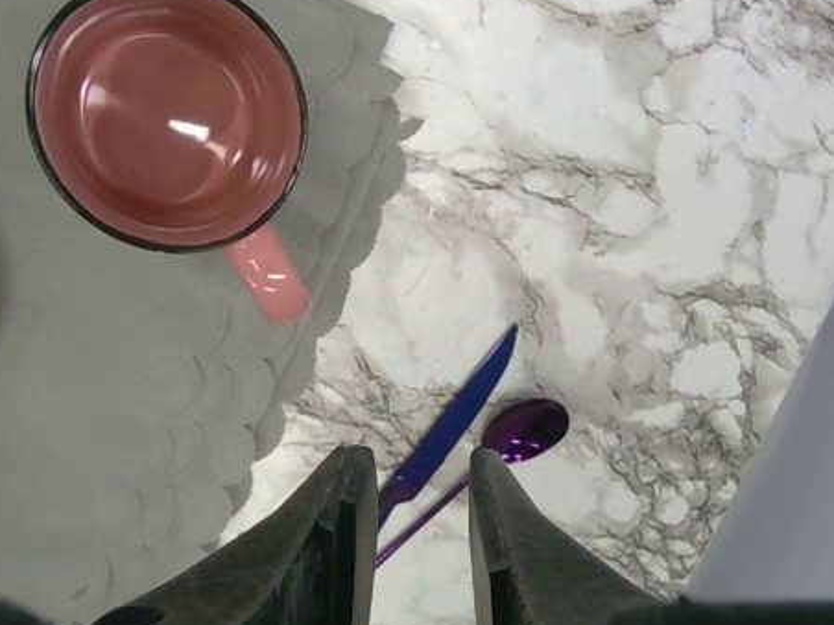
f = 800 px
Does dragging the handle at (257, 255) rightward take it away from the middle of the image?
No
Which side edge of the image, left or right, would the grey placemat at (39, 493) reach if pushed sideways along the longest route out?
Right
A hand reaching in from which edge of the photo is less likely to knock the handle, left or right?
Right
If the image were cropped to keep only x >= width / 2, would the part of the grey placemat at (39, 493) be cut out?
Yes
